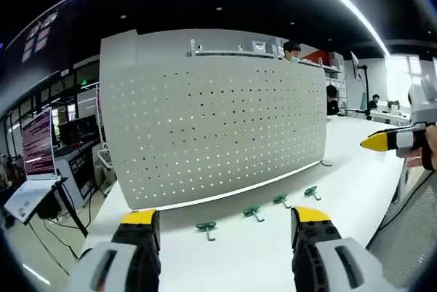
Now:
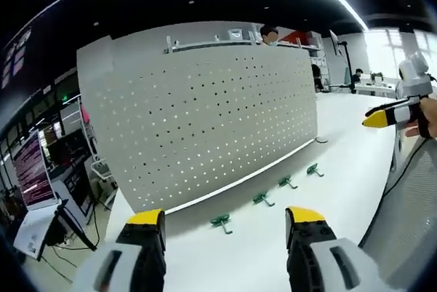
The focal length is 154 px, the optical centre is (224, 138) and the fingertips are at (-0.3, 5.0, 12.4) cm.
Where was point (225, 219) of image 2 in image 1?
[211, 226]
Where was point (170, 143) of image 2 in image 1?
[172, 143]
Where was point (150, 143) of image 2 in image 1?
[153, 140]
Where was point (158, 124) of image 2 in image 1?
[164, 124]
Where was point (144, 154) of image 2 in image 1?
[145, 150]
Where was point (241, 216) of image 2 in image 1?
[229, 226]
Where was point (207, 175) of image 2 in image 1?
[203, 180]
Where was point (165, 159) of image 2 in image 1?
[164, 158]
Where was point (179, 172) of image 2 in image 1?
[176, 173]
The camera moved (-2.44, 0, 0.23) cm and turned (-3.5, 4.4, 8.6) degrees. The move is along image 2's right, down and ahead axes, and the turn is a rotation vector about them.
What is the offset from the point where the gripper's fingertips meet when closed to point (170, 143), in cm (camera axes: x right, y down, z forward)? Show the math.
Match in image 1: (172, 143)
Lens distortion: small
With the camera's turn undone = (172, 143) rotated by (3.5, -4.4, -8.6) degrees = (159, 142)
Parallax in x = 159 - 170 = -11 px
Pixels from centre = 159 - 224 = -65 px
Depth = (focal length * move right - pixels from centre * move ahead) / parallax = (154 * (-2.44) - (-65) * 0.23) / (-11) = (-375.76 - (-14.95)) / (-11) = -360.81 / (-11) = 32.8 cm
Right of the camera ≈ -11.9 cm
Down from the camera ≈ 1.0 cm
Offset = (right, down, depth) - fingertips = (-11.9, 1.0, 32.8) - (-0.3, 5.0, 12.4) = (-11.6, -4.0, 20.4) cm
Would closing now pinch that exact spot? no
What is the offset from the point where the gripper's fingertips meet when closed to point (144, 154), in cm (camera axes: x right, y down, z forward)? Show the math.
Match in image 1: (145, 150)
Lens distortion: small
With the camera's turn undone = (145, 150) rotated by (3.5, -4.4, -8.6) degrees = (132, 154)
Parallax in x = 132 - 144 = -12 px
Pixels from centre = 132 - 224 = -92 px
Depth = (focal length * move right - pixels from centre * move ahead) / parallax = (154 * (-2.44) - (-92) * 0.23) / (-12) = (-375.76 - (-21.16)) / (-12) = -354.6 / (-12) = 29.6 cm
Right of the camera ≈ -17.1 cm
Down from the camera ≈ 3.4 cm
Offset = (right, down, depth) - fingertips = (-17.1, 3.4, 29.6) - (-0.3, 5.0, 12.4) = (-16.8, -1.6, 17.2) cm
Would closing now pinch that exact spot? no
